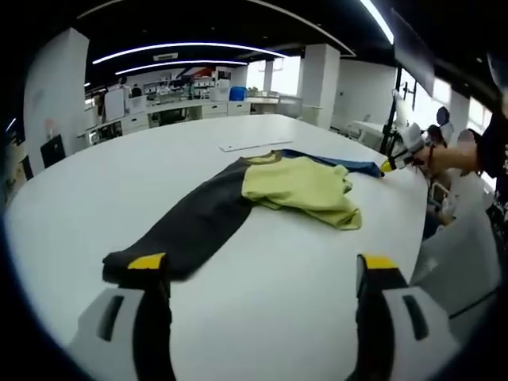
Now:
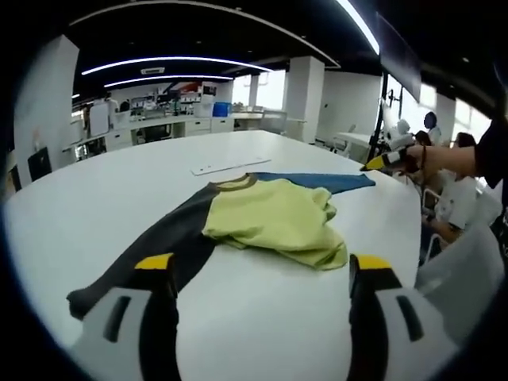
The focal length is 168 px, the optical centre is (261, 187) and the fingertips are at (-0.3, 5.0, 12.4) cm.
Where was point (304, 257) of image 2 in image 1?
[327, 216]
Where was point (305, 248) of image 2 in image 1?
[329, 209]
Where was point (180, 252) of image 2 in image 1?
[222, 212]
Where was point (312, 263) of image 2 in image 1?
[334, 222]
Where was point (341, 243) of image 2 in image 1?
[357, 209]
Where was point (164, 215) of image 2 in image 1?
[201, 183]
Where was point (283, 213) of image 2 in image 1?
[309, 182]
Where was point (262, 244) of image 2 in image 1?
[293, 204]
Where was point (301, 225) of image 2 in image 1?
[324, 192]
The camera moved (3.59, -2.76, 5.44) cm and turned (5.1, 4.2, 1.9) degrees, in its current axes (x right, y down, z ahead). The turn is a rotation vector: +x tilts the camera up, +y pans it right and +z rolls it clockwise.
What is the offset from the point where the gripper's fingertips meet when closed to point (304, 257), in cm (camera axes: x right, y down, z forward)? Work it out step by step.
Match in image 1: (327, 216)
Lens distortion: too large to triangulate
Depth: about 22.1 cm
Right of the camera: about 6.2 cm
Down from the camera: about 10.1 cm
Offset = (right, down, depth) - fingertips = (6.2, 10.1, 22.1) - (-0.3, 5.0, 12.4) = (6.5, 5.1, 9.7) cm
Between the fingers? no
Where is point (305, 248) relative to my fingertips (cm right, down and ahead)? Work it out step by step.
Match in image 1: (329, 209)
Lens distortion: too large to triangulate
Depth: about 21.7 cm
Right of the camera: about 6.2 cm
Down from the camera: about 8.6 cm
Offset = (right, down, depth) - fingertips = (6.2, 8.6, 21.7) - (-0.3, 5.0, 12.4) = (6.5, 3.6, 9.3) cm
Between the fingers? no
